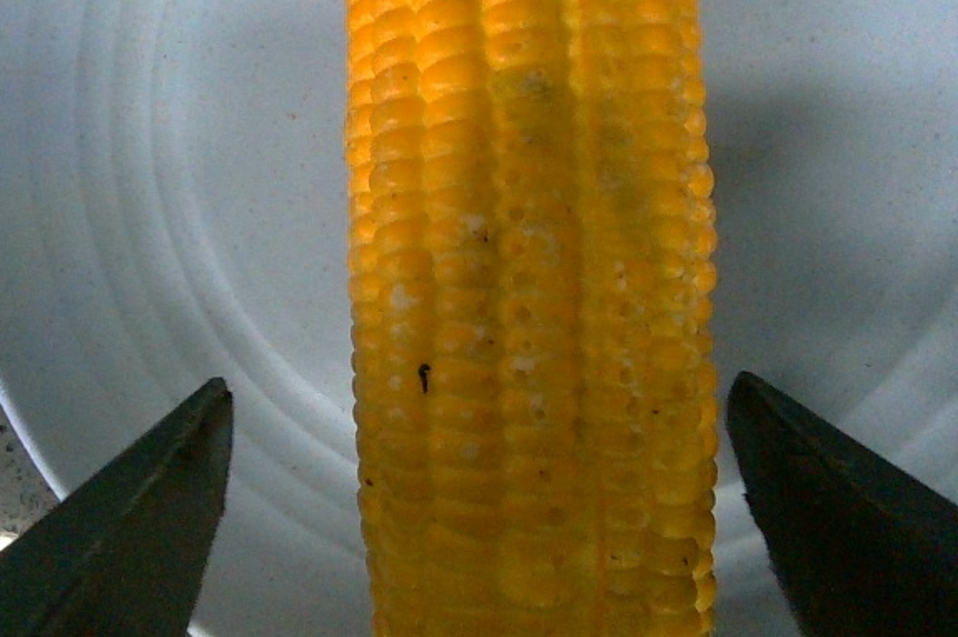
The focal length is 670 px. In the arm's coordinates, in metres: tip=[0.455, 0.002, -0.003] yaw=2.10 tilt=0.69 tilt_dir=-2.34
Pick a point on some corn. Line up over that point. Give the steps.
Corn: at (533, 237)
Going straight down, the gripper lands at: (476, 393)
Error right in the image ≈ 0.010 m
Error up in the image ≈ 0.019 m
Image right, in the arm's axes = (cos(yaw), sin(yaw)) = (cos(2.10), sin(2.10)) = (-0.505, 0.863)
Image up, in the arm's axes = (-sin(yaw), cos(yaw)) = (-0.863, -0.505)
Move = error right · image right + error up · image up = 0.010 · (-0.505, 0.863) + 0.019 · (-0.863, -0.505) = (-0.021, -0.001) m
Target = tip + move = (0.455, 0.002) + (-0.021, -0.001) = (0.434, 0.001) m
Length of the move = √((-0.021)² + (-0.001)²) = 0.021 m
Lined up already (within 0.02 m)? 0.021 ≥ 0.02, so no
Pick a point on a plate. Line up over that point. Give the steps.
Plate: at (136, 49)
Going straight down, the gripper lands at: (476, 393)
Error right in the image ≈ -0.072 m
Error up in the image ≈ 0.065 m
Image right, in the arm's axes = (cos(yaw), sin(yaw)) = (cos(2.10), sin(2.10)) = (-0.505, 0.863)
Image up, in the arm's axes = (-sin(yaw), cos(yaw)) = (-0.863, -0.505)
Move = error right · image right + error up · image up = -0.072 · (-0.505, 0.863) + 0.065 · (-0.863, -0.505) = (-0.020, -0.095) m
Target = tip + move = (0.455, 0.002) + (-0.020, -0.095) = (0.435, -0.093) m
Length of the move = √((-0.020)² + (-0.095)²) = 0.097 m
Lined up already (within 0.02 m)? 0.097 ≥ 0.02, so no
